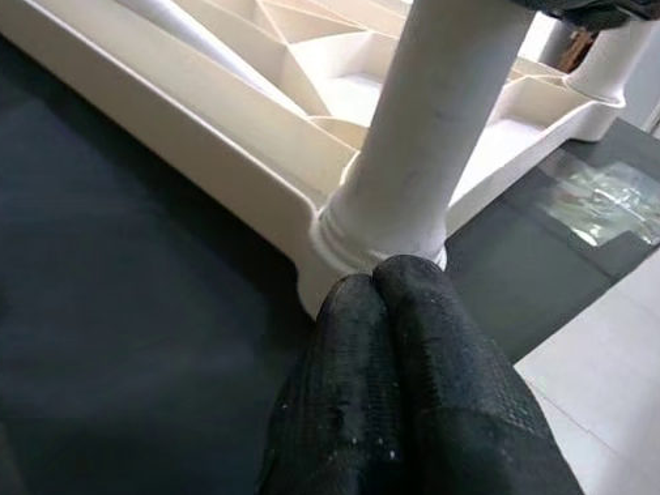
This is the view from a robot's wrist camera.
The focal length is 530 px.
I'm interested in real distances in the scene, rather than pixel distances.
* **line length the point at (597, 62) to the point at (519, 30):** 0.374 m
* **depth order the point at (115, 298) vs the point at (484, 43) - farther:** The point at (115, 298)
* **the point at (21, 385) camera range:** 0.184 m
